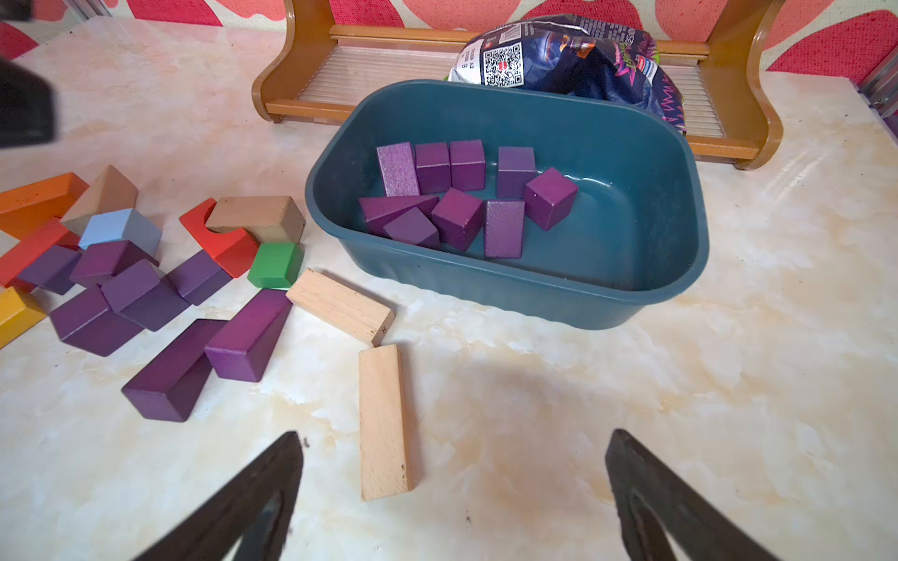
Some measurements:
For the purple brick @ x=163, y=388 to line up with the gripper, a person would need to move it in this view to the right.
In image terms, the vertical direction the purple brick @ x=163, y=388 must move to reach the green block @ x=278, y=258 is up.
The correct sideways move for the gripper to avoid the green block @ x=278, y=258 is to the right.
